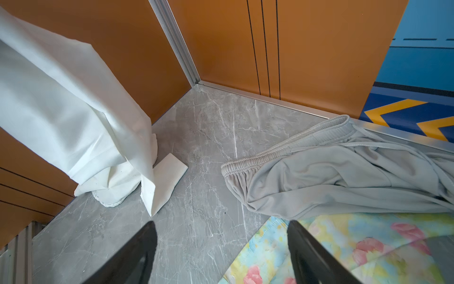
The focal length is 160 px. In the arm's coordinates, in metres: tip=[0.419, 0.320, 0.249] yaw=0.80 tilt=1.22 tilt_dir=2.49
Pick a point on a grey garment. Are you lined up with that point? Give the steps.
Grey garment: at (344, 177)
Spot straight below the gripper: (263, 267)
Gap right in the image: about 0.156 m
Gap up in the image: about 0.102 m
Image right, in the arm's axes = (cos(yaw), sin(yaw)) = (cos(0.80), sin(0.80)) = (0.697, 0.717)
Image up, in the arm's axes = (-sin(yaw), cos(yaw)) = (-0.717, 0.697)
Move = gap right * image right + gap up * image up = 0.156 * (0.697, 0.717) + 0.102 * (-0.717, 0.697) = (0.036, 0.183) m
Target = tip + move = (0.419, 0.320) + (0.036, 0.183) = (0.455, 0.503) m
Distance to move = sqrt(0.036^2 + 0.183^2) = 0.187 m
Lined up (within 0.02 m)? 0.187 >= 0.02, so no
